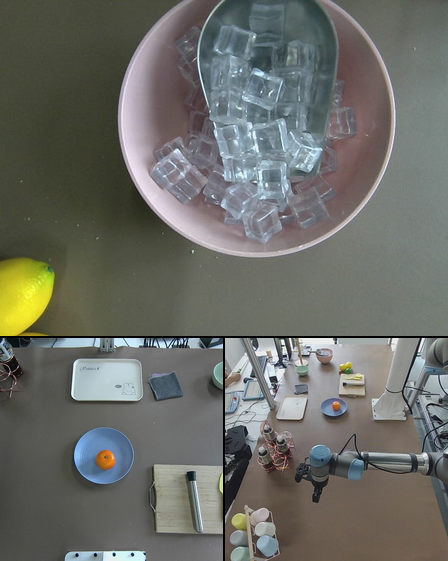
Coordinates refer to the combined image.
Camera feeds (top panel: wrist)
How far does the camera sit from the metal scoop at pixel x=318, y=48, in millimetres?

231

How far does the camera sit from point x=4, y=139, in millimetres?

333

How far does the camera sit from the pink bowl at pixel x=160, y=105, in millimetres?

281

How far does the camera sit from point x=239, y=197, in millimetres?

252

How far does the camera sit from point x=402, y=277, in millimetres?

329

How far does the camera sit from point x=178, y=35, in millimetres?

256

